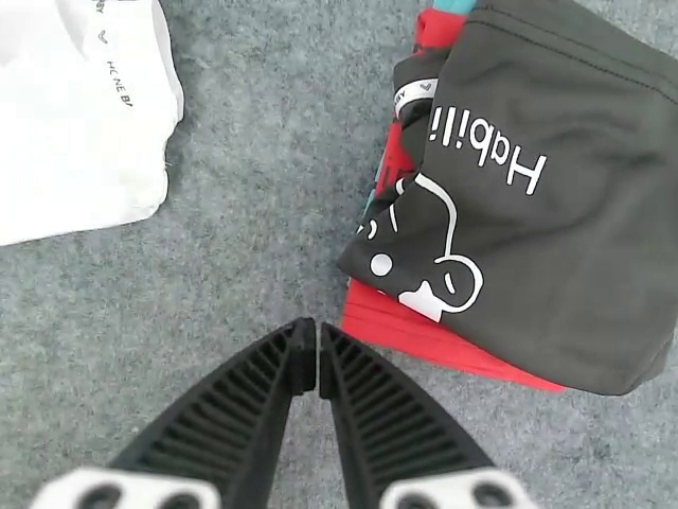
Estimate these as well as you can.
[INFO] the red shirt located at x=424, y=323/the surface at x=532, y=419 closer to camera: The red shirt located at x=424, y=323.
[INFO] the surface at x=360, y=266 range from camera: 9.1 inches.
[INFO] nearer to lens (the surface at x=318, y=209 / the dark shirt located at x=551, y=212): The dark shirt located at x=551, y=212.
